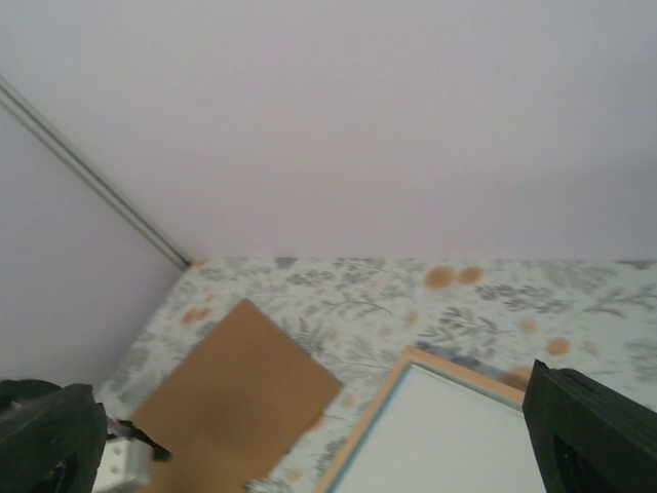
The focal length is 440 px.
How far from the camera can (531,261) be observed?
0.54m

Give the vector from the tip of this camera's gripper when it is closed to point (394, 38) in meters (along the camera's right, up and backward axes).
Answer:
(0.061, 0.219, -0.299)

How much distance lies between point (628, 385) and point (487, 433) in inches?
5.07

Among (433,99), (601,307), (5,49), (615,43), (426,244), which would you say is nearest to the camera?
(615,43)

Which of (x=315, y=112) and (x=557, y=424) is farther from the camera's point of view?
(x=315, y=112)

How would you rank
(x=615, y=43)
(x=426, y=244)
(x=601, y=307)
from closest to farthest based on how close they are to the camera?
(x=615, y=43) < (x=601, y=307) < (x=426, y=244)

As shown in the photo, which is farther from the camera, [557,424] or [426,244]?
[426,244]

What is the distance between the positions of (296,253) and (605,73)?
0.53 m

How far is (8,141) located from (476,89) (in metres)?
0.80

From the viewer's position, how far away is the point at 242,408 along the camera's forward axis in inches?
23.88

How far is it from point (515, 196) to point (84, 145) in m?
0.75

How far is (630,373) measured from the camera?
1.321 ft

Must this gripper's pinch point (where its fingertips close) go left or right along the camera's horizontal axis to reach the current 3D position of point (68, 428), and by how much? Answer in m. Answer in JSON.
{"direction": "left", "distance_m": 0.044}

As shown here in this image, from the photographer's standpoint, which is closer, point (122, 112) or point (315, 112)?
point (315, 112)

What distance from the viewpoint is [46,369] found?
2.642 ft

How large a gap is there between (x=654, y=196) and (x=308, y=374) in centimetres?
42.6

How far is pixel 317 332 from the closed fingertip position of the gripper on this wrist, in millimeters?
549

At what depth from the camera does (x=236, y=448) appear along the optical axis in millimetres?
563

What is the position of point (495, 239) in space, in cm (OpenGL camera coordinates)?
(20.0, 0.8, -54.1)

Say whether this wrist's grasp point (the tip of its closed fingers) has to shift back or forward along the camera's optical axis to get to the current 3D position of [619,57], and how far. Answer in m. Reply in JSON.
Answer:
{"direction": "forward", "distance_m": 0.239}

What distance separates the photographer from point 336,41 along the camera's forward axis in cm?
42.0

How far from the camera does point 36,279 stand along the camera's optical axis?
0.80 meters

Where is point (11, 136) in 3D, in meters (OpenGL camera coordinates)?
(-0.578, 0.201, -0.768)

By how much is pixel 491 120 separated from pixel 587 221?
151 mm

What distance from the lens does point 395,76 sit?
425 millimetres

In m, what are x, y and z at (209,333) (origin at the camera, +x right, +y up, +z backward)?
(-0.209, -0.153, -0.764)

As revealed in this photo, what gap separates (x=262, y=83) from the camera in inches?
19.75
